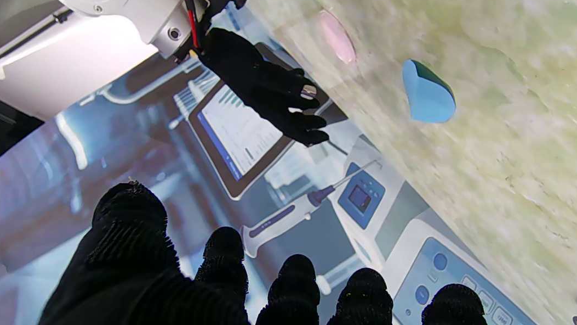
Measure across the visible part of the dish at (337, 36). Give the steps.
True span ≈ 8.5 cm
Edge pixels: (323, 10), (350, 64)
Apparent span = sqrt((350 - 323)^2 + (64 - 10)^2) = 60 px
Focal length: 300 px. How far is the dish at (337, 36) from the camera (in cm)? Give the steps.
Distance = focal length * true span / apparent span = 300 * 8.5 / 60 = 42.5 cm
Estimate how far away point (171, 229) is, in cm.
76.7
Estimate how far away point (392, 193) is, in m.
0.638
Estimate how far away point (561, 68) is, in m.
0.171
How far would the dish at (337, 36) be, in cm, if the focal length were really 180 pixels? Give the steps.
Distance = focal length * true span / apparent span = 180 * 8.5 / 60 = 25.5 cm
